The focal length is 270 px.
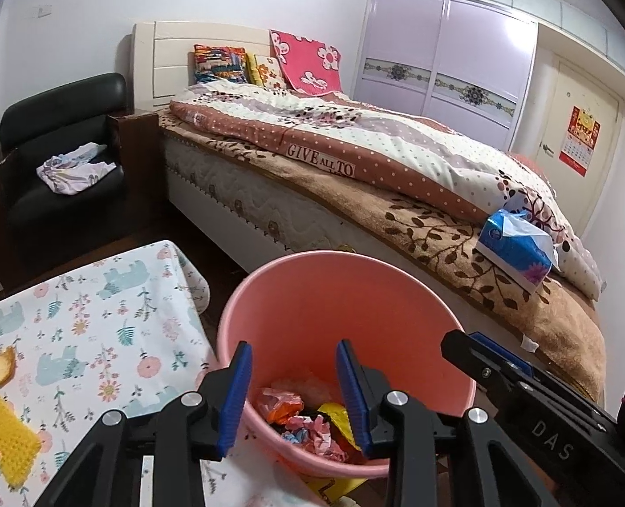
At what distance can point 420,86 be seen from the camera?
2.238m

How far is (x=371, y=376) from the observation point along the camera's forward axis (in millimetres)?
89

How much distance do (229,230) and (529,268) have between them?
32.03 inches

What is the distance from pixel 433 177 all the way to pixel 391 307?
302 mm

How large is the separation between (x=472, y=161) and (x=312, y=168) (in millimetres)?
368

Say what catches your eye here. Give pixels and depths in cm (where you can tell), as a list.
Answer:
- floral tablecloth [89,315]: 20.6 cm
- pink bin [342,289]: 30.7 cm
- black armchair [62,155]
- bed [342,191]: 53.1 cm
- blue tissue pack [516,249]: 34.7 cm

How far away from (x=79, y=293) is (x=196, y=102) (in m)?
1.072

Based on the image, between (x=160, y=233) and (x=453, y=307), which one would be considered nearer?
(x=453, y=307)

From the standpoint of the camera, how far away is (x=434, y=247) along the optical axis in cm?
42.7

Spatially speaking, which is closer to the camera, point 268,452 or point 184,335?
point 268,452

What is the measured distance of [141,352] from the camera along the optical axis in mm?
194

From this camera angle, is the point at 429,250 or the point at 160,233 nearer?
the point at 429,250

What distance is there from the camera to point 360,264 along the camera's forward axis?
299 mm

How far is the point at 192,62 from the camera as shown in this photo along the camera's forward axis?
4.278ft

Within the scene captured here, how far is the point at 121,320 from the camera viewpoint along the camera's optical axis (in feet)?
0.701

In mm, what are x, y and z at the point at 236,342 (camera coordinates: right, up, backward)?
(-60, -70, -204)

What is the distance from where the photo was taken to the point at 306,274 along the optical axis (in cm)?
28.8

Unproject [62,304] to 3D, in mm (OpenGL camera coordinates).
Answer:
(-273, -48, -202)
